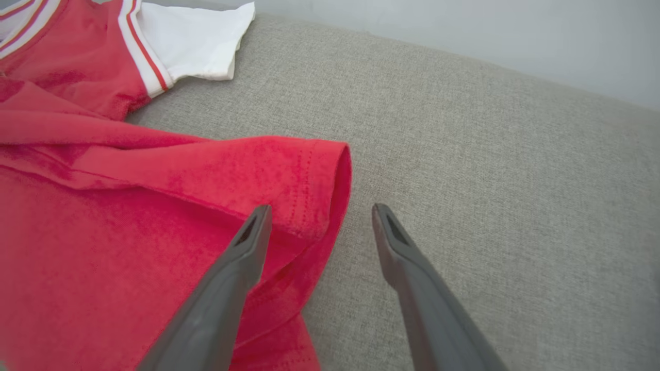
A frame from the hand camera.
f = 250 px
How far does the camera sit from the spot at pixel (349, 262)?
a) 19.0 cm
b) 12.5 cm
b
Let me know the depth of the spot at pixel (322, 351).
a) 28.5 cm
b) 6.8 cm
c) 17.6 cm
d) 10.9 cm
d
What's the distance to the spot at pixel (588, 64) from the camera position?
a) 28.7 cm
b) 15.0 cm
a
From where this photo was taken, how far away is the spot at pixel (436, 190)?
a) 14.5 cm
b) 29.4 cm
a
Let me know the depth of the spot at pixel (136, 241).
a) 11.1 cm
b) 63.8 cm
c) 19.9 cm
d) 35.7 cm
a
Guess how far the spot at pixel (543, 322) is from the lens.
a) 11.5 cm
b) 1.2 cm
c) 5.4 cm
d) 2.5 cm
a
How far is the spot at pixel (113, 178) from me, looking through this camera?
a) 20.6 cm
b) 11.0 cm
b
